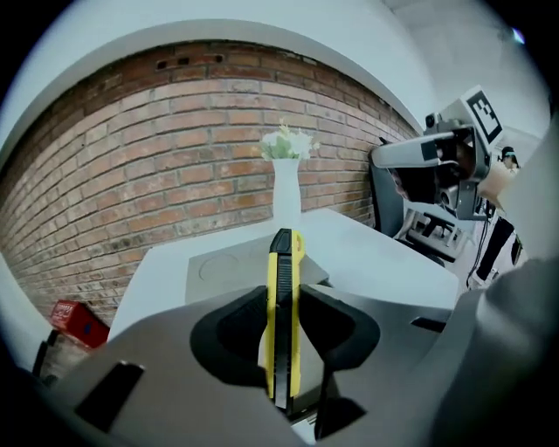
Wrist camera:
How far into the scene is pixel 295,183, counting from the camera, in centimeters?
37.6
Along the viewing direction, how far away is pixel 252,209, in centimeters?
49.2
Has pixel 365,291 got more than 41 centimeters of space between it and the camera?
no
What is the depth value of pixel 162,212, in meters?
0.353
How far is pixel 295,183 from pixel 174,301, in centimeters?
42.2
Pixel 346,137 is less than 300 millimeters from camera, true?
no
